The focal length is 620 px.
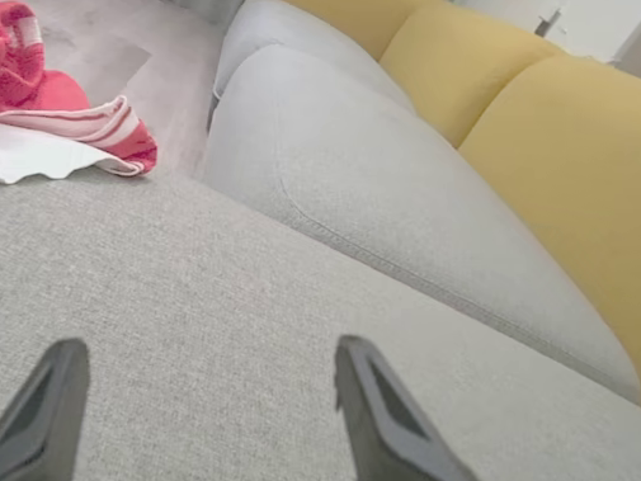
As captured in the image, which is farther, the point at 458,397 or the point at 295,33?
the point at 295,33

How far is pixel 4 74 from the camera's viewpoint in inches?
13.90

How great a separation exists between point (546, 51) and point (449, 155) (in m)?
0.63

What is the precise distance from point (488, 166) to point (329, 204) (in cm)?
97.7

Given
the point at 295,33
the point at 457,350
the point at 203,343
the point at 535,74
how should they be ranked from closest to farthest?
the point at 203,343 < the point at 457,350 < the point at 535,74 < the point at 295,33

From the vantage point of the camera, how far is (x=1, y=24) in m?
0.35

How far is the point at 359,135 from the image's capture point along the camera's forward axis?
3.315 ft

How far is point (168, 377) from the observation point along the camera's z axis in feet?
0.80

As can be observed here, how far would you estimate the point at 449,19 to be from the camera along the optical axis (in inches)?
92.06

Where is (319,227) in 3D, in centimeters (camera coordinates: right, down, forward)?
(-0.3, -1.3, 67.6)

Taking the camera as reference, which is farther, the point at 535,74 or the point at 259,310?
the point at 535,74

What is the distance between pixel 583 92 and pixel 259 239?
47.56 inches

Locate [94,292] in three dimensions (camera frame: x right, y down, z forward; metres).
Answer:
(-0.100, 0.022, 0.263)

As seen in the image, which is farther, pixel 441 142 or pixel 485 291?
pixel 441 142

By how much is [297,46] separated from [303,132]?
0.88 metres

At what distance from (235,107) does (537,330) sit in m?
0.71

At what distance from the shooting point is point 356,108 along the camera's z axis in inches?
46.72

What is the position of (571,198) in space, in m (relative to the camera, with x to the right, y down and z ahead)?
(0.458, -0.073, 1.255)

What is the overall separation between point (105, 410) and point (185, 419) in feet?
0.11

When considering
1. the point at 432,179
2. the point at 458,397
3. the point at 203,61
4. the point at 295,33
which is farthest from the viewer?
the point at 203,61

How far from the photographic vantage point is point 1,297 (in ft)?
0.75

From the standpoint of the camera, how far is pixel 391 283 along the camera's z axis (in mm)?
498

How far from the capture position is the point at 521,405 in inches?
16.06
